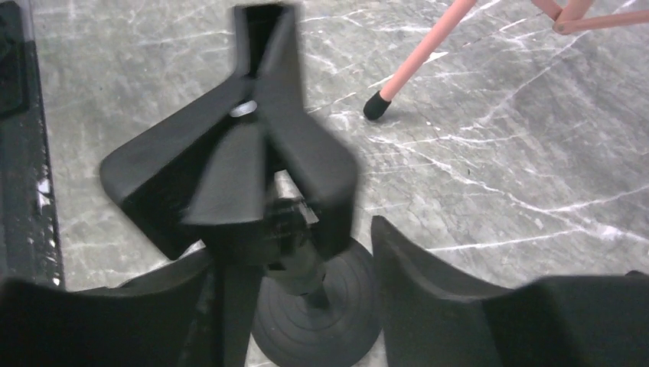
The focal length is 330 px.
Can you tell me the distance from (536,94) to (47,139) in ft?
1.688

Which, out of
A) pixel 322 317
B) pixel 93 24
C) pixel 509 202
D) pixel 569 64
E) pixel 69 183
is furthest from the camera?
pixel 93 24

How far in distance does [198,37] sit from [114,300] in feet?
1.393

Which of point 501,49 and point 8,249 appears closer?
point 8,249

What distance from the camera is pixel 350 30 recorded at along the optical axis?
389 millimetres

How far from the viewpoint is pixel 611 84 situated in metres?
0.334

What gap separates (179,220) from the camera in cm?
9.5

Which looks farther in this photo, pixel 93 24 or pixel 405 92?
pixel 93 24

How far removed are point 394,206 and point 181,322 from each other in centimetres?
24.6

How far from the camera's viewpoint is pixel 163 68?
38.4 centimetres

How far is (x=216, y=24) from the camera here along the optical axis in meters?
0.409

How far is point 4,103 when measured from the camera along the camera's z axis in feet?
1.197

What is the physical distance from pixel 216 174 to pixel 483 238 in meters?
0.251

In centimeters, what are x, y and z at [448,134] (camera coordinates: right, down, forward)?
(11.4, -4.6, 32.2)

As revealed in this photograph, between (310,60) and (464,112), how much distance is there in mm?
175

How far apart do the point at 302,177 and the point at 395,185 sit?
22.8cm

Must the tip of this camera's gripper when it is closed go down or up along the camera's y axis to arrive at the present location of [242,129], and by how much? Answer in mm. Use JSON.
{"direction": "up", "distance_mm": 35}

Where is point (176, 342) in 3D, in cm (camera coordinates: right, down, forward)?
(-2.9, 3.1, 6.3)

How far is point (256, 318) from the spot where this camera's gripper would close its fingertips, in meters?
0.148

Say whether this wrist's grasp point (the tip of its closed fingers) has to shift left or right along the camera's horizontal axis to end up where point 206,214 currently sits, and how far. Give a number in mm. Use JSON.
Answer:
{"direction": "left", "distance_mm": 25}

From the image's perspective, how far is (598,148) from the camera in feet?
1.003

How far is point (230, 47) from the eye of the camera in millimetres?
390

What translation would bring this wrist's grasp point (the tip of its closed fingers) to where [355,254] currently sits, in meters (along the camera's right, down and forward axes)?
(0.026, 0.041, 0.121)

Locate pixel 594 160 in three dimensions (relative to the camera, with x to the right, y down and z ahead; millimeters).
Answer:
(242, -20, 301)

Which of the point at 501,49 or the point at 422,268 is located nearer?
the point at 422,268

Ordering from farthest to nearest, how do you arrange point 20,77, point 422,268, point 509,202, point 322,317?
point 20,77 → point 509,202 → point 322,317 → point 422,268

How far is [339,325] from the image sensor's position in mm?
248
